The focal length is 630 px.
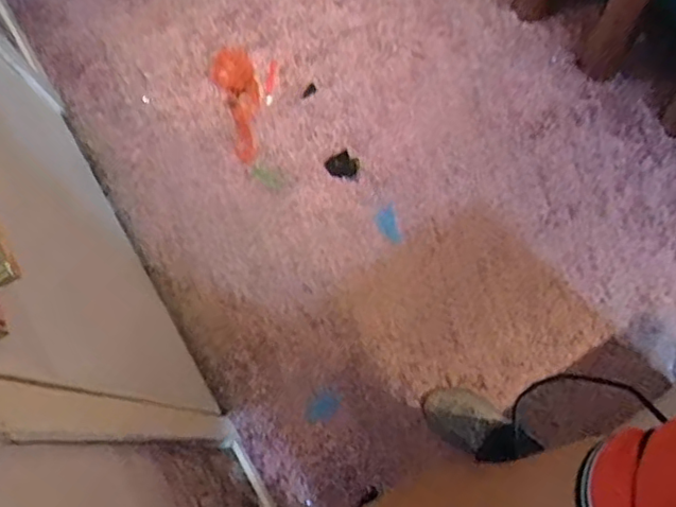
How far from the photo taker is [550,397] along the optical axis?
137.8 cm

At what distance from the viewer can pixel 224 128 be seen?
1635mm

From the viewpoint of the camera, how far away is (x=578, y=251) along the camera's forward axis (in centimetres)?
147.1

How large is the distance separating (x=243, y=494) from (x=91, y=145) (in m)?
0.981

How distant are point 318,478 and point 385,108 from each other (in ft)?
3.065

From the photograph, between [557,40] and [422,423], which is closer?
[422,423]

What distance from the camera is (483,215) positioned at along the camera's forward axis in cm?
152.4

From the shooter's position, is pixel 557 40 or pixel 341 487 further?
pixel 557 40

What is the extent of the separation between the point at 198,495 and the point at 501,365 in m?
0.737

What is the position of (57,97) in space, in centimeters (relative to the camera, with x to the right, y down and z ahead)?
(-74.2, -41.5, 168.6)

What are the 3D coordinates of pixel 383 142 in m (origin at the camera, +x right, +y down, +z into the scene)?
(0.118, -0.286, 1.617)

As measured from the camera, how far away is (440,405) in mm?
1331

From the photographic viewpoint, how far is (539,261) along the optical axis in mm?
1479

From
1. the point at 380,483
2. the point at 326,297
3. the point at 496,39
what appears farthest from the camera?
the point at 496,39

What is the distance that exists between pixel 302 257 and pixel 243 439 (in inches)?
17.34

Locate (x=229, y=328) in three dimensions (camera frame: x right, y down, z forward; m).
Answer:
(-0.255, 0.176, 1.487)

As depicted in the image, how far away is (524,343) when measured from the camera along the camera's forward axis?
141.5 centimetres

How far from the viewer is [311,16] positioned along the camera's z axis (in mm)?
1720

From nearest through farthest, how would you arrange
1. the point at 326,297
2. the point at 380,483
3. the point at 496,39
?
the point at 380,483, the point at 326,297, the point at 496,39

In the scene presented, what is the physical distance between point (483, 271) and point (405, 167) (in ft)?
1.091

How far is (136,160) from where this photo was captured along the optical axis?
5.336 feet

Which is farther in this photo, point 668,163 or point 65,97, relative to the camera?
point 65,97

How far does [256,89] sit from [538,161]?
750 mm
